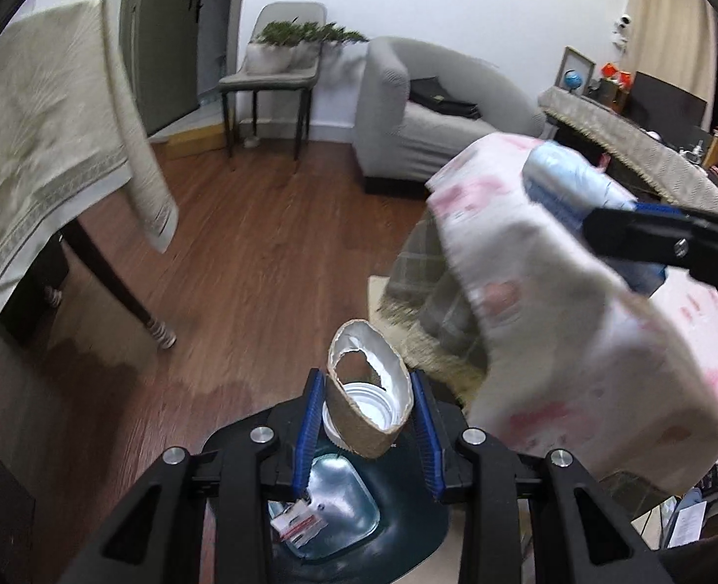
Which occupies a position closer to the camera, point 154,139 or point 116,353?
point 116,353

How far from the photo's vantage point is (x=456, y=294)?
0.233m

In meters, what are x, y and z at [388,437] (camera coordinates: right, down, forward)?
(0.010, 0.051, 0.097)

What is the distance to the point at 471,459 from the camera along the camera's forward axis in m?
0.068

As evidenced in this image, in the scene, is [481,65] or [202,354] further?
[481,65]

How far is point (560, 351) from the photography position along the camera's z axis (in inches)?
5.93

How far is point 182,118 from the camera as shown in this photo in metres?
1.863

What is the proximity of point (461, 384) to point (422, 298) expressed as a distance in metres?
0.131

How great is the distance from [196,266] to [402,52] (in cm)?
128.0

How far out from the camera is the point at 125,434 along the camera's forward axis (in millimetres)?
454

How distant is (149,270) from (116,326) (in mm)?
215

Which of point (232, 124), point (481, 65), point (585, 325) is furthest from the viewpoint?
point (232, 124)

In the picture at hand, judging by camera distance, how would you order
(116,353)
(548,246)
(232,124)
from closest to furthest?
(548,246) → (116,353) → (232,124)

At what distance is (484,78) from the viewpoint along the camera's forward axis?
3.552 ft

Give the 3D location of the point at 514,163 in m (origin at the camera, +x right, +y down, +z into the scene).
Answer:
(0.149, -0.126, 0.246)

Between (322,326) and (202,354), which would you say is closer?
(202,354)

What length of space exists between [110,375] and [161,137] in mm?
1720

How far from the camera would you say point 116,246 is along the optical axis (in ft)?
2.666

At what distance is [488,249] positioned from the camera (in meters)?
0.199

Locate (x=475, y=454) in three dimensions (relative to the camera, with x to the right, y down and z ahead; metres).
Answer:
(0.031, 0.042, 0.067)

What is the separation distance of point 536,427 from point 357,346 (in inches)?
5.40

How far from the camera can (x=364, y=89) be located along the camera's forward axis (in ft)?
3.313

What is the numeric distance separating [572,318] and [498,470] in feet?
0.427
